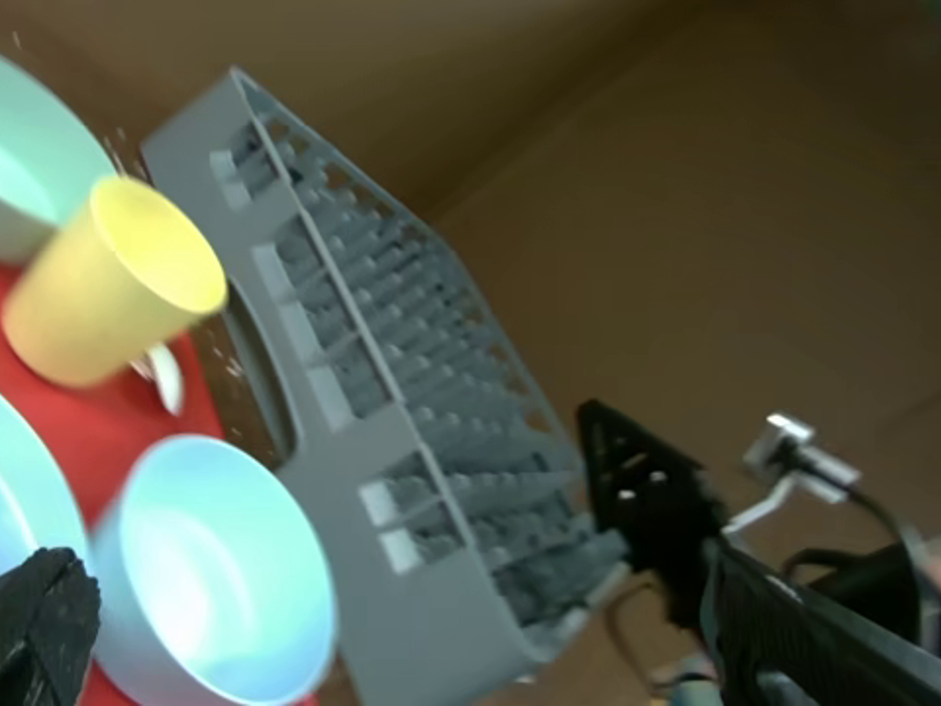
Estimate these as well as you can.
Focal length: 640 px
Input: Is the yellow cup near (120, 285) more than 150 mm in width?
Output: no
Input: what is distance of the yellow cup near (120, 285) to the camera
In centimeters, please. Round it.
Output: 26 cm
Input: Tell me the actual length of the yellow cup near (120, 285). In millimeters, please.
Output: 100 mm
